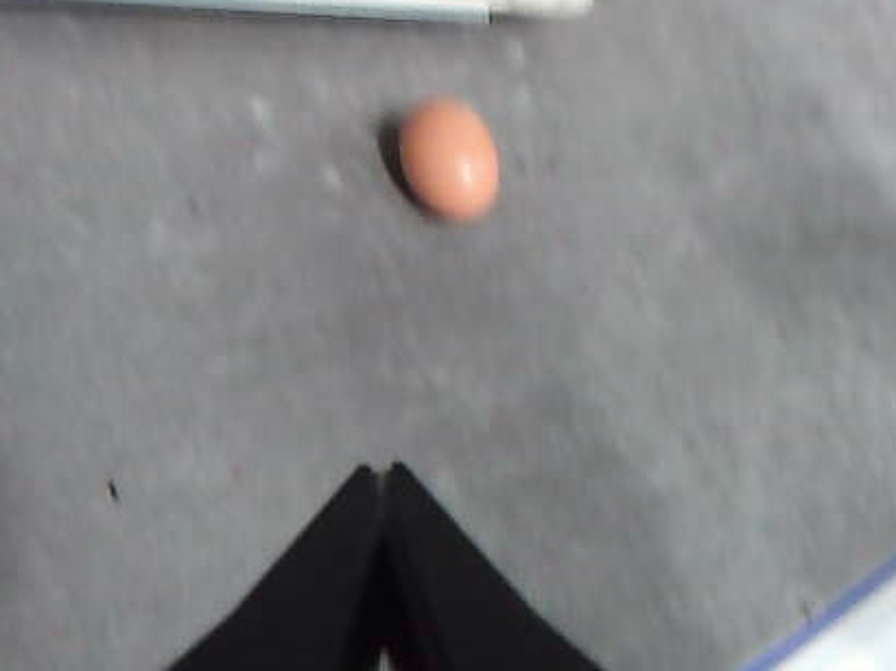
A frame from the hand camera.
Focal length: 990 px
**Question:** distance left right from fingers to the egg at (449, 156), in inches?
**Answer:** Something like 1.1 in right.

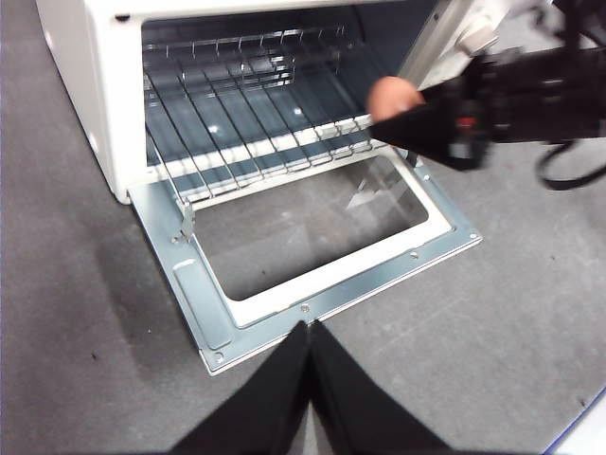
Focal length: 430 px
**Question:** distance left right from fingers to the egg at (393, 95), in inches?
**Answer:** Something like 2.5 in right.

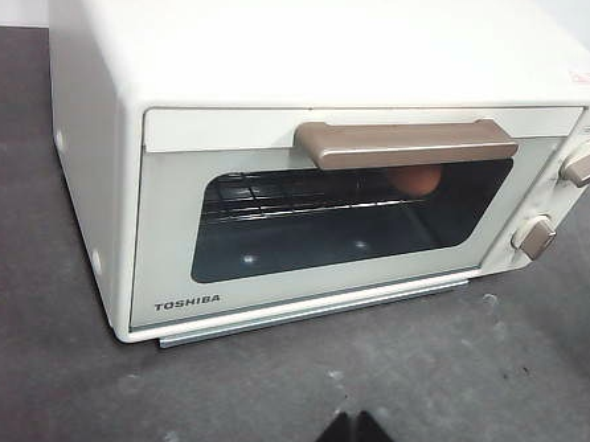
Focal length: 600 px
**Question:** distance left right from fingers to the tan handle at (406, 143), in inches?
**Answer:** Something like 1.0 in right.

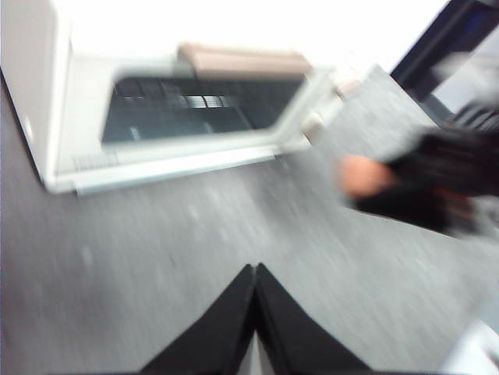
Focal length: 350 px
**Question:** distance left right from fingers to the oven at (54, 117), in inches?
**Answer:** Something like 5.9 in left.

